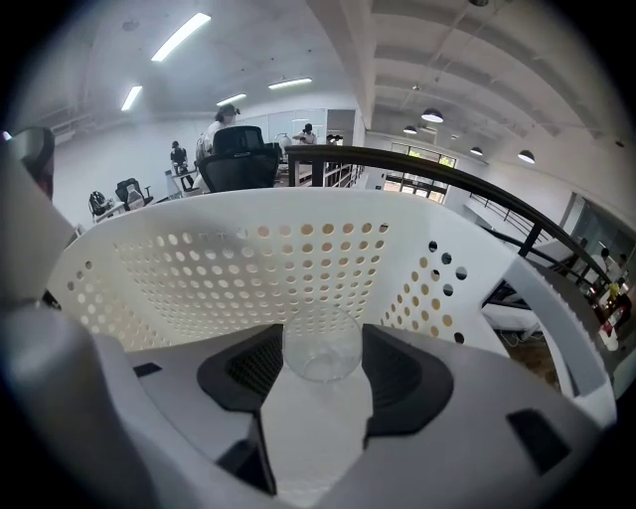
Question: How far away from the viewer does pixel (290, 133) sit?
1: 432 centimetres
2: 209 centimetres
Answer: 1: 432 centimetres

Question: is pixel (280, 133) nearer to camera compared to pixel (438, 186)
1: No
2: Yes
Answer: 2: Yes

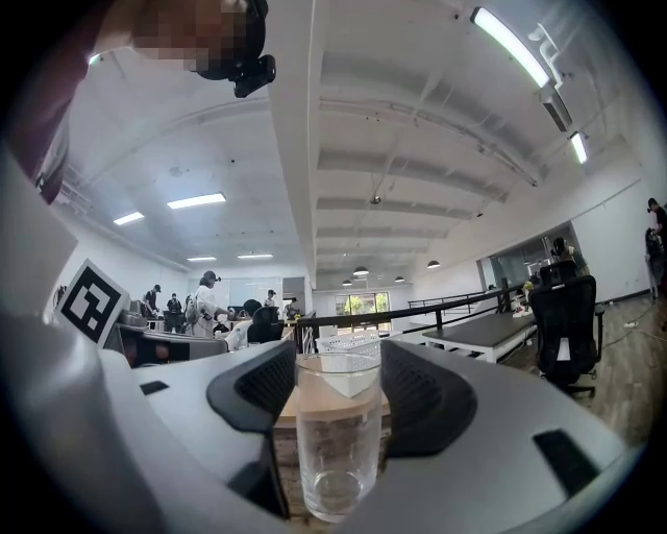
Question: How far away from the viewer does pixel (412, 142) sit?
1: 221 centimetres
2: 382 centimetres
Answer: 1: 221 centimetres

Question: is pixel (440, 200) nearer to camera compared to pixel (431, 172)
1: No
2: Yes
Answer: 1: No

